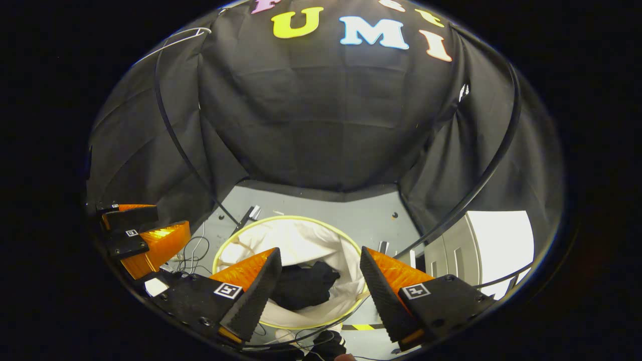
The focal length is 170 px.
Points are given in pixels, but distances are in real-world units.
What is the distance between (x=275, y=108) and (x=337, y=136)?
1.210 ft

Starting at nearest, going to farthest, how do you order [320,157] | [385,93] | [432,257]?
[432,257] < [385,93] < [320,157]

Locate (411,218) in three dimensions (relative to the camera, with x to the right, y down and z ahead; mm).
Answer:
(587, 260, 927)

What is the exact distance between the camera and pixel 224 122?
2.440 feet

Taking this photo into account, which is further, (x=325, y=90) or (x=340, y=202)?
(x=340, y=202)

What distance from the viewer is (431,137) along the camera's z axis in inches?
30.66

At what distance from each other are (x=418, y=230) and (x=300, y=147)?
931 millimetres

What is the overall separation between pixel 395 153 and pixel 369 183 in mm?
301

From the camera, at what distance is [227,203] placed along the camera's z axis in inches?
36.29

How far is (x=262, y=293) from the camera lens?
0.078 metres

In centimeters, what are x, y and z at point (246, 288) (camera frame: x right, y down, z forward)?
(-4.6, 7.1, 6.9)

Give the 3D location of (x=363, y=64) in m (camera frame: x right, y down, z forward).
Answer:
(0.192, -0.626, 0.526)

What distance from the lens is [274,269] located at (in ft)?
0.386

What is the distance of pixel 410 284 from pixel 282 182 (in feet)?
3.522

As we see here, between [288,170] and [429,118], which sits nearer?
[429,118]

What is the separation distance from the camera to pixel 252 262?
10.4cm

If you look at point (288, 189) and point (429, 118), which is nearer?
point (429, 118)

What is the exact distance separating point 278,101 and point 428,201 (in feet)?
3.622

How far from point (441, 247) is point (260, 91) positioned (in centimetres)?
104.5

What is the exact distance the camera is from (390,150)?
85.4 centimetres

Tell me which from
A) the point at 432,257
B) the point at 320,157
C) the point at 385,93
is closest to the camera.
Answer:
the point at 432,257

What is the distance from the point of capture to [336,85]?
2.009ft

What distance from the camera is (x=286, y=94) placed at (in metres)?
0.652
